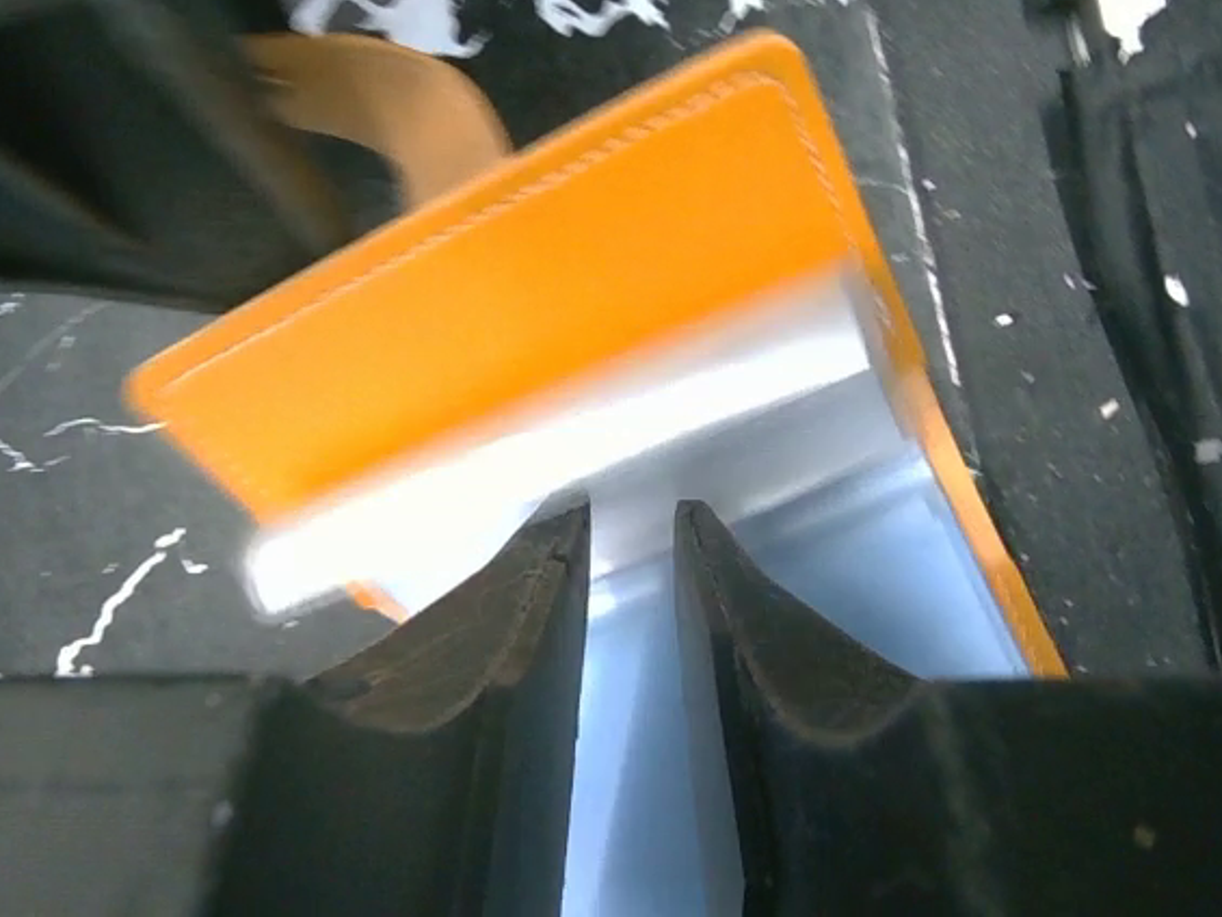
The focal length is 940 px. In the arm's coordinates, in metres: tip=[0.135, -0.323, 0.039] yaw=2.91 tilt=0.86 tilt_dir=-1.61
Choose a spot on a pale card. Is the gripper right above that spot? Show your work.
Pale card: at (606, 442)
Where the gripper would land: (625, 517)
Gap right in the image ≈ -0.001 m
Gap up in the image ≈ 0.012 m
Image right, in the arm's axes = (cos(yaw), sin(yaw)) = (cos(2.91), sin(2.91)) = (-0.973, 0.230)
Image up, in the arm's axes = (-sin(yaw), cos(yaw)) = (-0.230, -0.973)
Move = gap right · image right + gap up · image up = -0.001 · (-0.973, 0.230) + 0.012 · (-0.230, -0.973) = (-0.002, -0.012) m
Goal = tip + move = (0.135, -0.323) + (-0.002, -0.012) = (0.133, -0.335) m
Distance to move = √((-0.002)² + (-0.012)²) = 0.012 m
Lined up (within 0.02 m)? 0.012 < 0.02, so yes
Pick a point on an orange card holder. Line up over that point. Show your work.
Orange card holder: at (541, 290)
Where the gripper would land: (625, 517)
Gap right in the image ≈ -0.007 m
Gap up in the image ≈ 0.034 m
Image right, in the arm's axes = (cos(yaw), sin(yaw)) = (cos(2.91), sin(2.91)) = (-0.973, 0.230)
Image up, in the arm's axes = (-sin(yaw), cos(yaw)) = (-0.230, -0.973)
Move = gap right · image right + gap up · image up = -0.007 · (-0.973, 0.230) + 0.034 · (-0.230, -0.973) = (-0.001, -0.035) m
Goal = tip + move = (0.135, -0.323) + (-0.001, -0.035) = (0.134, -0.358) m
Distance to move = √((-0.001)² + (-0.035)²) = 0.035 m
Already lined up (within 0.02 m)? 0.035 ≥ 0.02, so no
